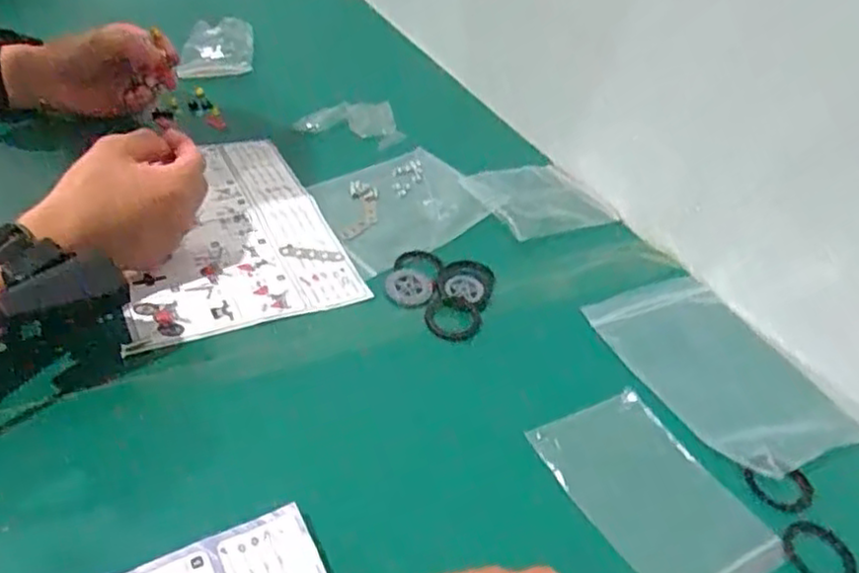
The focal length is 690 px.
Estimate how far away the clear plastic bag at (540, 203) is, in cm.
59.2
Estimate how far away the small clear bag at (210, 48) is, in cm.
75.7
